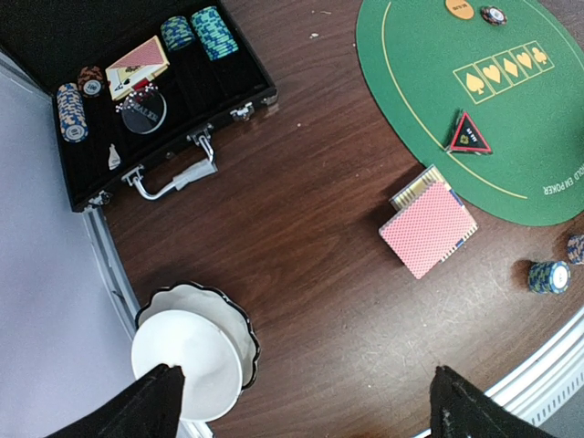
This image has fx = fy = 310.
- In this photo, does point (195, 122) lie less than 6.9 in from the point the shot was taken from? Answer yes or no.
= No.
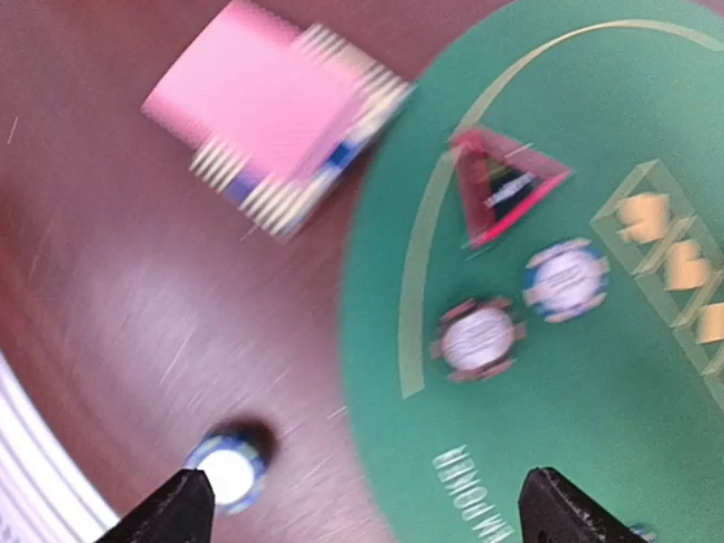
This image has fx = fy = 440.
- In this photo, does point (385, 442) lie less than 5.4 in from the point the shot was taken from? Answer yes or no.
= No.
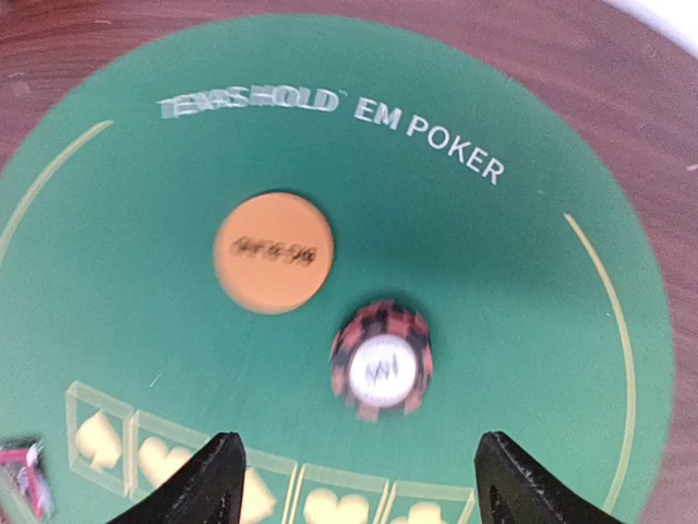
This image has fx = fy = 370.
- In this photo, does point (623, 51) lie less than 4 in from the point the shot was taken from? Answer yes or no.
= No.
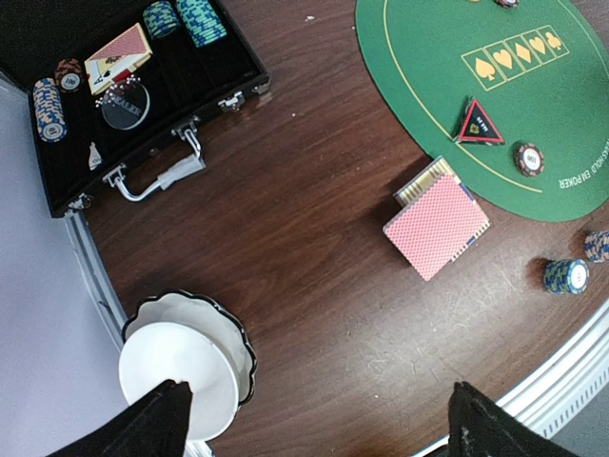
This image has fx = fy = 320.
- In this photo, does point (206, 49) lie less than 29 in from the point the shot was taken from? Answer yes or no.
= Yes.
